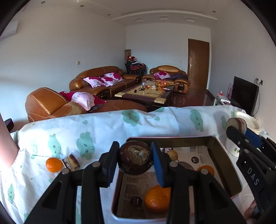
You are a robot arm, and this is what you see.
Of pixel [53, 102] and pixel [198, 104], the one nearer the lens is pixel [53, 102].
Of pixel [159, 60] and pixel [51, 100], the one nearer the lens is pixel [51, 100].
Of pixel [70, 122] and pixel [145, 151], the one nearer the lens is pixel [145, 151].
Pixel [111, 156] appears at a camera distance of 9 cm.
From pixel [198, 104] to pixel [51, 100] it is 315 cm.
Straight-line distance, pixel [145, 151] to pixel [111, 156]: 3 cm.
